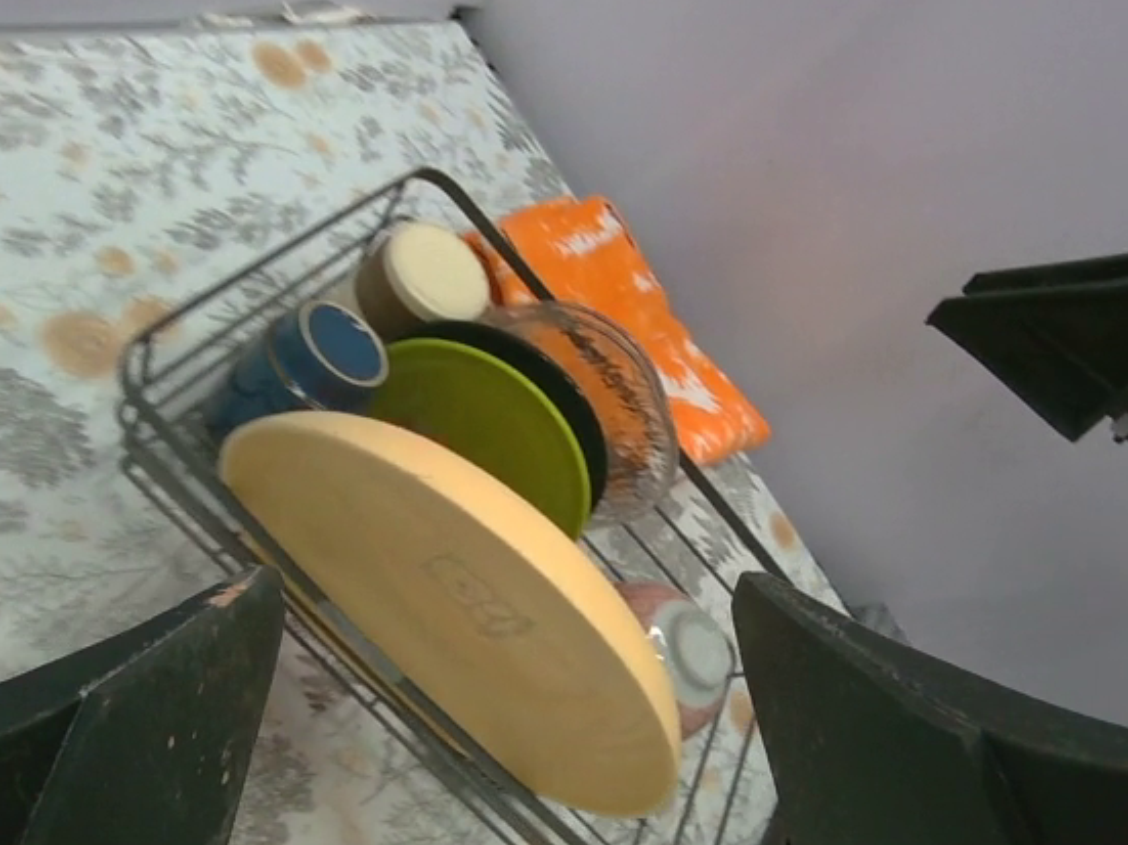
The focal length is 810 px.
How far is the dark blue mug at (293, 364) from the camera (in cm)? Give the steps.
Physical size ≈ 7.7 cm
Endpoints: (226, 379), (383, 346)
Apparent size = √((383 - 226)² + (379 - 346)²) = 160 px
Distance = focal length · physical size / apparent size = 810 · 7.7 / 160 = 39.0 cm
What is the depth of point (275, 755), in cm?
39.4
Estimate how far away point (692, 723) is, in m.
0.499
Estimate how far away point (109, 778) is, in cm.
8.6
